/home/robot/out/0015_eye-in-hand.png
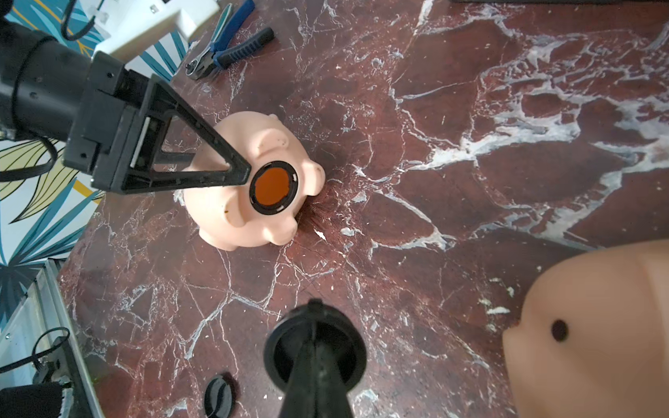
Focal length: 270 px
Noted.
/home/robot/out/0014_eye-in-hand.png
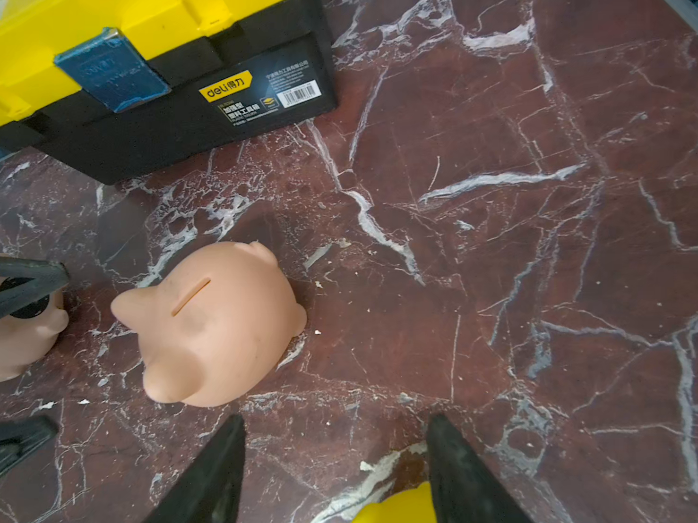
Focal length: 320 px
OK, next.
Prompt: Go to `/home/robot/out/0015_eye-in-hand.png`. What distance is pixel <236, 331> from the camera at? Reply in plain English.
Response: It's 25.9 centimetres away.

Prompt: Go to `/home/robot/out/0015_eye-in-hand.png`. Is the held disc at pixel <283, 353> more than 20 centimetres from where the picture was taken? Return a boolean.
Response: False

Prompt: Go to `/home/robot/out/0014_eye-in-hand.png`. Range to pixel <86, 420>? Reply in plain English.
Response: It's roughly 31.9 centimetres from the lens.

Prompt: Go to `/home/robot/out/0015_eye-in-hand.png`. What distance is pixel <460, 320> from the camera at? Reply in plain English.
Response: Depth: 18.9 centimetres.

